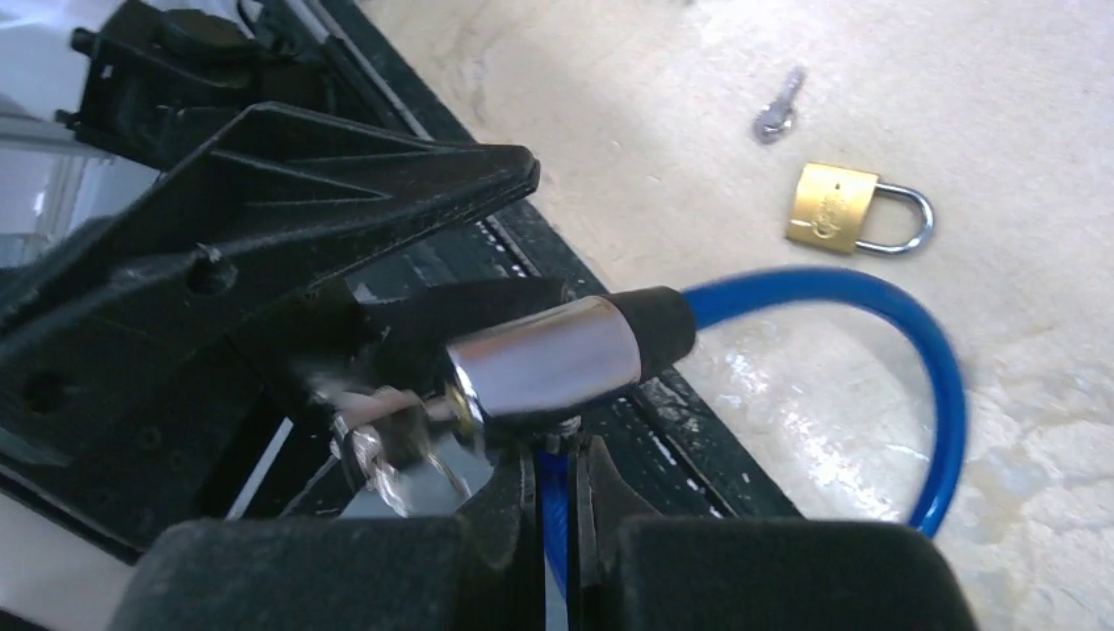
Prompt: If you covered the right half of this photo with your hand, would most of the small brass padlock at [837, 189] still be visible? Format: JSON
Response: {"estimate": "no"}

Prompt: If this photo were printed on thin paper and viewed from the back against a light, which side would the small key at [775, 117] be on, left or right? Format: JSON
Response: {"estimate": "left"}

